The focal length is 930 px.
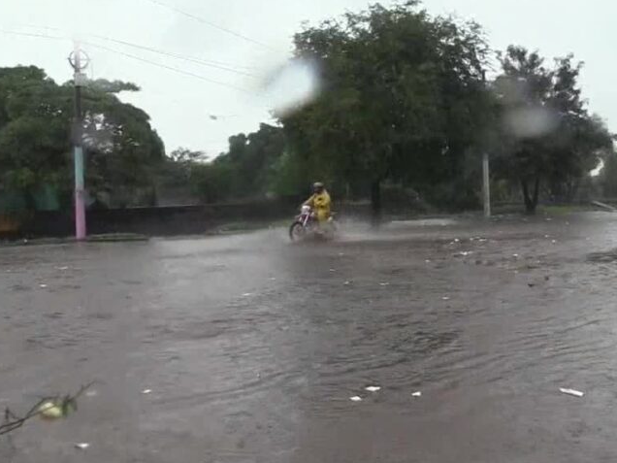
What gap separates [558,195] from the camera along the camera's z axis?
6994cm

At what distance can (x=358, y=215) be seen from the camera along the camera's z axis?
45.3 meters

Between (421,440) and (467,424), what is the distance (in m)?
0.47

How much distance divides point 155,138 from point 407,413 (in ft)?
110

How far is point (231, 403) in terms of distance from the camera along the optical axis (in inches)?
262

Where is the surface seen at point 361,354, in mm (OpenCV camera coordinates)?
(476, 1108, 8343)

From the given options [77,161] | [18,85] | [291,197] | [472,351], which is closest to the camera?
[472,351]

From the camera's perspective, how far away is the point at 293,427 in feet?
19.7

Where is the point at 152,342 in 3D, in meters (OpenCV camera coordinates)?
(-1.53, 1.08, 9.12)

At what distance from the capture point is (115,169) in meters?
38.1

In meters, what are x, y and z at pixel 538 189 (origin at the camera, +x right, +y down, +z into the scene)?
(13.48, -2.44, 54.11)

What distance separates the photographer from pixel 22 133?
114 ft

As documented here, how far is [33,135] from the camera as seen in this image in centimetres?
3496

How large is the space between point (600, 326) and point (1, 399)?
19.4ft

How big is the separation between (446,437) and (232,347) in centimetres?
349

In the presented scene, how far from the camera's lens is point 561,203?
236 ft

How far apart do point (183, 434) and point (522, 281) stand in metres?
8.69

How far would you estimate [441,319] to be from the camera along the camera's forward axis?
10197 mm

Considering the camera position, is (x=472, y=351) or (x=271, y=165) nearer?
(x=472, y=351)

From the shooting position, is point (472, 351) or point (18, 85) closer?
point (472, 351)

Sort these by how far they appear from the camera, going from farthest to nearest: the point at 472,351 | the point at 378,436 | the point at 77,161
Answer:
1. the point at 77,161
2. the point at 472,351
3. the point at 378,436

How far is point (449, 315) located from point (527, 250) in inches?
386

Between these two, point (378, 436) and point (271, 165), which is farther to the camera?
point (271, 165)
